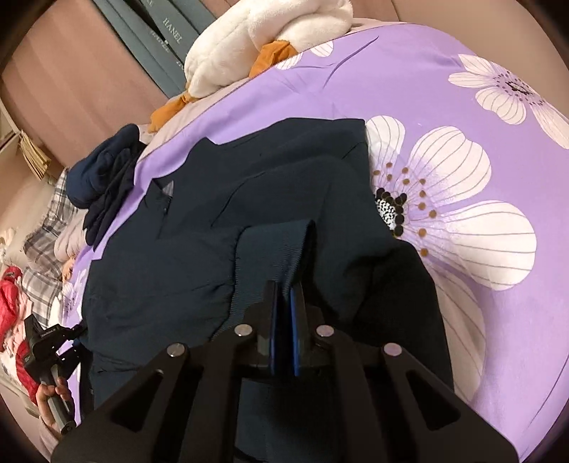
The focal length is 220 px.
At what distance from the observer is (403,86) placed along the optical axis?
0.666 ft

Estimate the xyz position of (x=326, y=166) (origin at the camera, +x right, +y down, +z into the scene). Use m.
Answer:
(0.029, -0.046, 0.144)

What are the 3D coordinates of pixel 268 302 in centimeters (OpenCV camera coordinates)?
(-0.8, 3.2, 9.9)

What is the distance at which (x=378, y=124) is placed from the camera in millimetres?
188

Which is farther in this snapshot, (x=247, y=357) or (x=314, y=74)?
(x=314, y=74)

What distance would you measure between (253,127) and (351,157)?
21.5cm

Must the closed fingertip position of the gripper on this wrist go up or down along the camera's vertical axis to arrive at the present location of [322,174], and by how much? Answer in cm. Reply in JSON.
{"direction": "up", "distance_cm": 7.5}

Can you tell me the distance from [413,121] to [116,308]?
1.294 feet

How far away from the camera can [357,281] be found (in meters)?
0.103

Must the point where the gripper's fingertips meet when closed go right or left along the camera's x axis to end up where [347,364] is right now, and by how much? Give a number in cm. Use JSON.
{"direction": "right", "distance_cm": 1.9}

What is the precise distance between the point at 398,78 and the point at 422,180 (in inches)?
7.81

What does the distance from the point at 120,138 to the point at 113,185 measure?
152 mm

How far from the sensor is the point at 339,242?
0.372 ft

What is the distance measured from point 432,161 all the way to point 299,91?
0.257m

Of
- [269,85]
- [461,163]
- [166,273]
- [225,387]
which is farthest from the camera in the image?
[269,85]

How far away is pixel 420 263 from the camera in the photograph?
0.342 feet

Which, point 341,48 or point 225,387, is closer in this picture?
point 225,387

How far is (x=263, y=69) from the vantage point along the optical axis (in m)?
0.334

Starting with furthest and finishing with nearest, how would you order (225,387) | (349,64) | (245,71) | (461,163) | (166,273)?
(245,71) → (349,64) → (166,273) → (461,163) → (225,387)

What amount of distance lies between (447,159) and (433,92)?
129 millimetres

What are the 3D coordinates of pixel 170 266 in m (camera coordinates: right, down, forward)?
(-0.114, 0.033, 0.194)

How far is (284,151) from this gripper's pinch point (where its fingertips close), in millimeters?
125

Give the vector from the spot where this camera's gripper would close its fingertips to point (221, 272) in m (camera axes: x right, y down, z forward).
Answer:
(-0.049, -0.007, 0.028)

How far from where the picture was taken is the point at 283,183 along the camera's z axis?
156 millimetres

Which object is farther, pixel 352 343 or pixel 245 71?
pixel 245 71

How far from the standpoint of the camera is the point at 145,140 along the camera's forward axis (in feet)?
1.776

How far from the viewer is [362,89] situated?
0.236 metres
